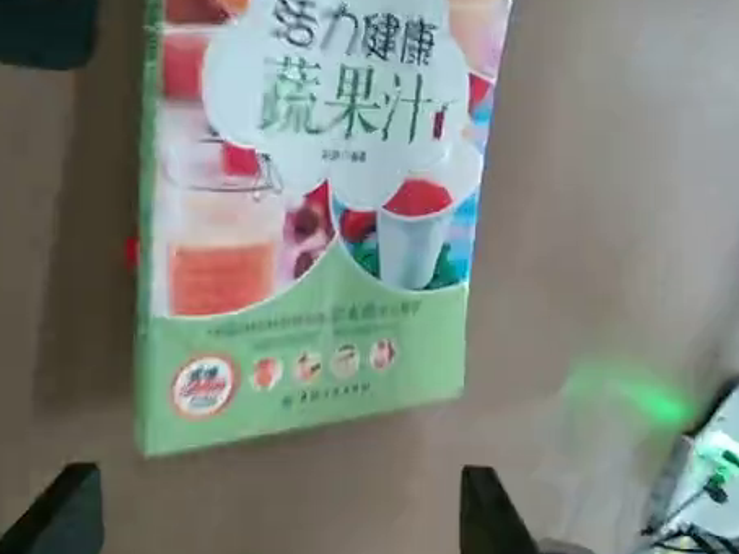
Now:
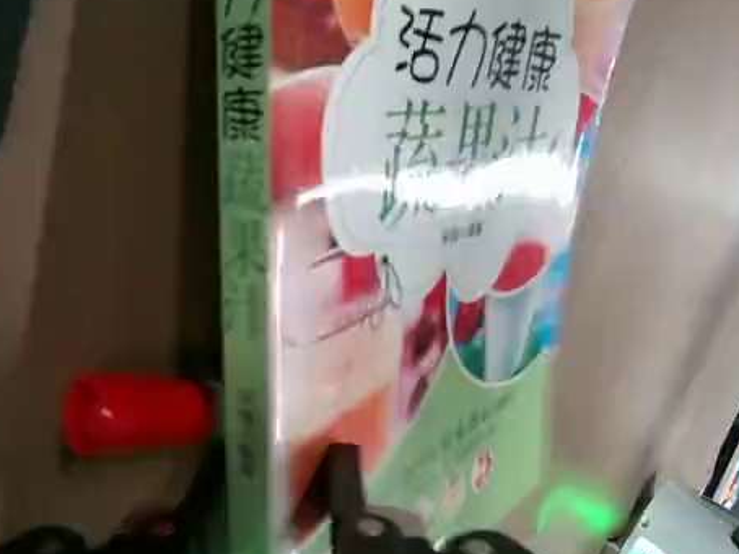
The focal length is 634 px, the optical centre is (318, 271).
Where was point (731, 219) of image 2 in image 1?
out of view
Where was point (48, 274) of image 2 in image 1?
[125, 119]
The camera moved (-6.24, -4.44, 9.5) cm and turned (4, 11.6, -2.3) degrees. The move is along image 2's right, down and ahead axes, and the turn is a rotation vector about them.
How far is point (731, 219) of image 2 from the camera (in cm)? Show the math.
Same point in image 1: out of view, so can't triangulate
Estimated depth ≈ 55.0 cm
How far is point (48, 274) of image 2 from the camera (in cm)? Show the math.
Same point in image 1: (125, 119)
Lens distortion: small
Without the rotation = (125, 119) rotated by (-4, -11.6, 2.3) degrees = (-16, 143)
Shift in y = 143 - 274 = -131 px
Pixels from centre = 143 - 271 = -128 px
Depth = (focal length × move down - pixels from centre × move ahead) / shift = (634 × (-4.44) - (-128) × 9.5) / (-131) = (-2814.96 - (-1216)) / (-131) = -1598.96 / (-131) = 12.2 cm
